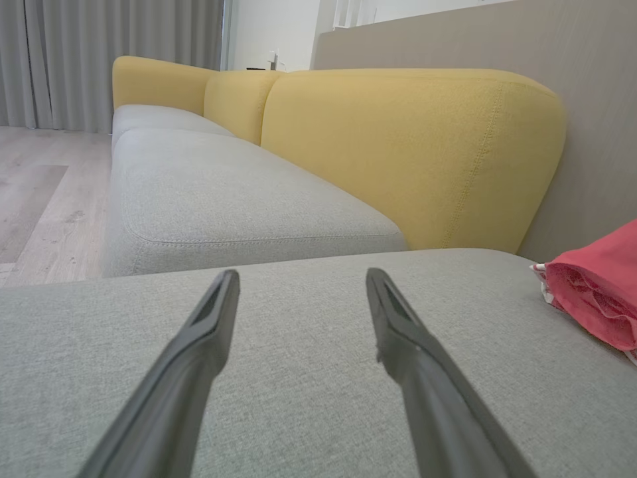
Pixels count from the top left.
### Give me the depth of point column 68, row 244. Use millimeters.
996mm

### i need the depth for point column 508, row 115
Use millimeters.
626mm

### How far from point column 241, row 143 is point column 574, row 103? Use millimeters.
1021mm

